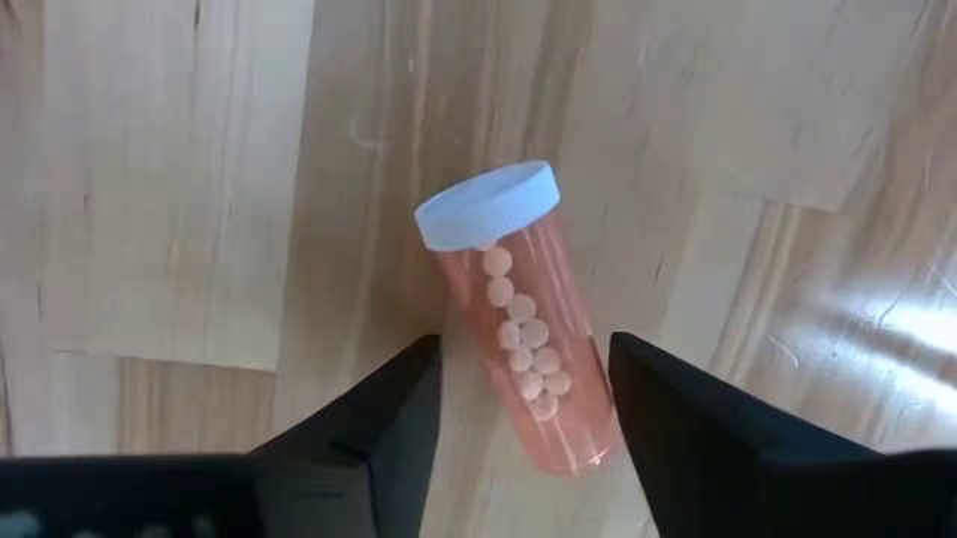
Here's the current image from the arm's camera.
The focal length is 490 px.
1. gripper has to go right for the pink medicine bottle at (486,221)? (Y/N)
N
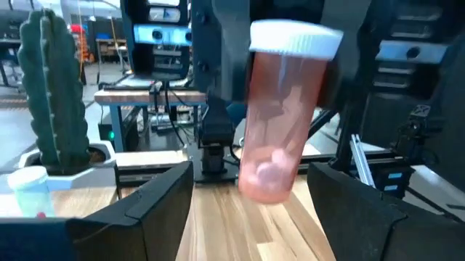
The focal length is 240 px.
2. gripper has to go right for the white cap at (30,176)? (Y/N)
N
